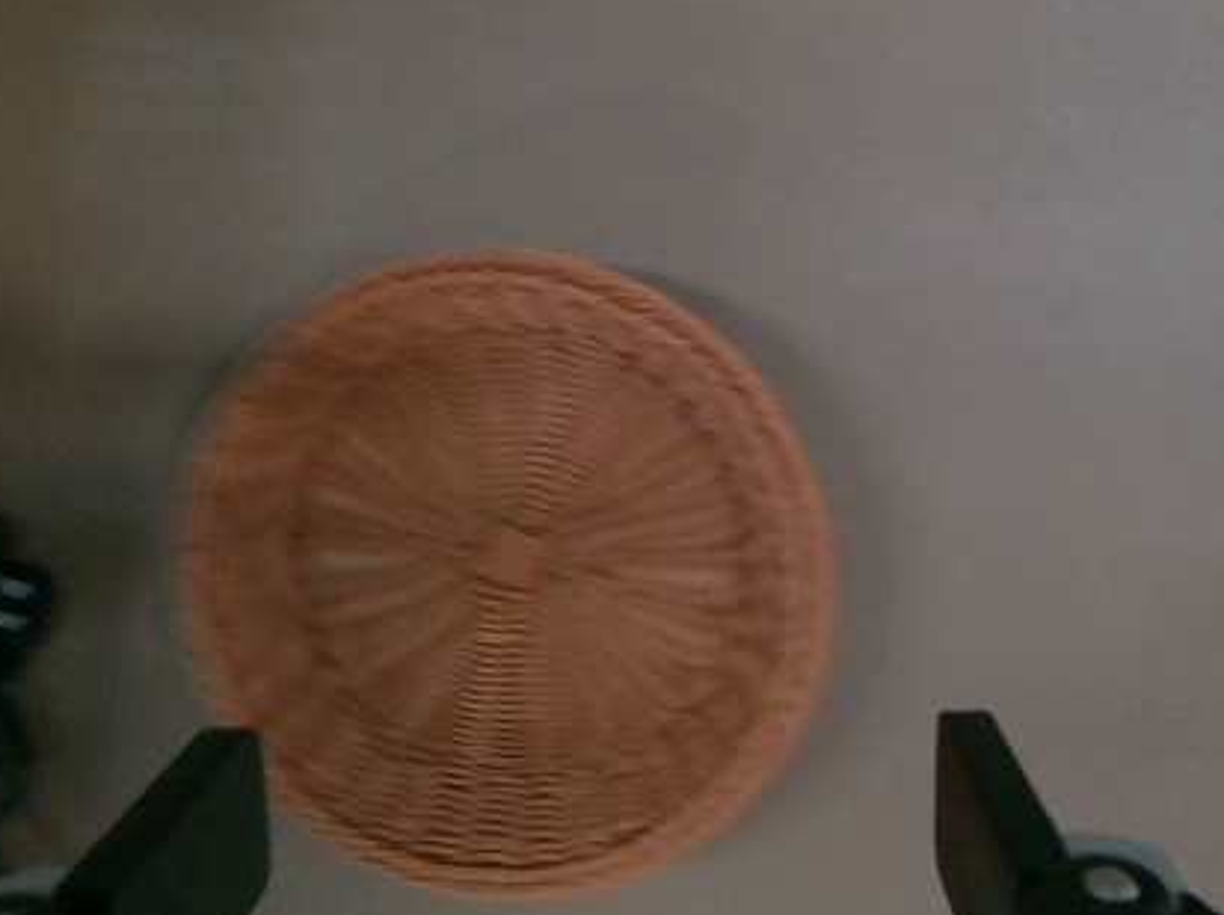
the reddish-brown wicker basket width across	29cm
